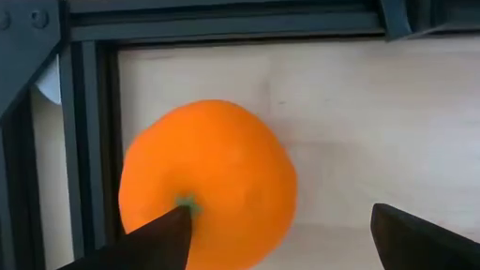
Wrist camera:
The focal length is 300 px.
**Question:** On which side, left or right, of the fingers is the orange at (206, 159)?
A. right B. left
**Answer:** B

